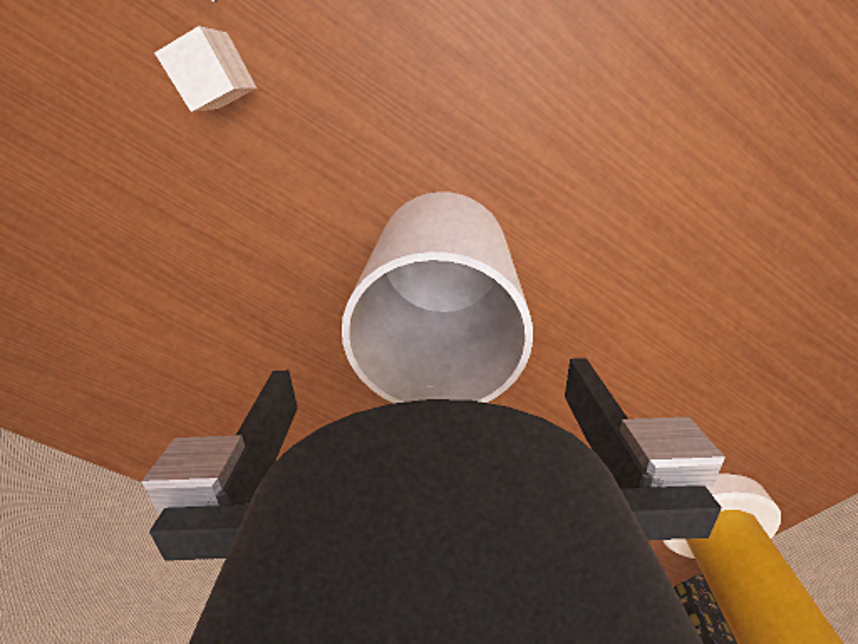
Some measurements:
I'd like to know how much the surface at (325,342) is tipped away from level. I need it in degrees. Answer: 0
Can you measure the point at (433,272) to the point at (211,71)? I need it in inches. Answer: 5.6
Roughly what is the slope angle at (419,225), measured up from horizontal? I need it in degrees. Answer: 90
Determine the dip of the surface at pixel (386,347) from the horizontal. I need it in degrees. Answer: 90
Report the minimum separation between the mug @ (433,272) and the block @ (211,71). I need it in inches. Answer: 3.6
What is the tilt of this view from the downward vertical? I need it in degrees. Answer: 31
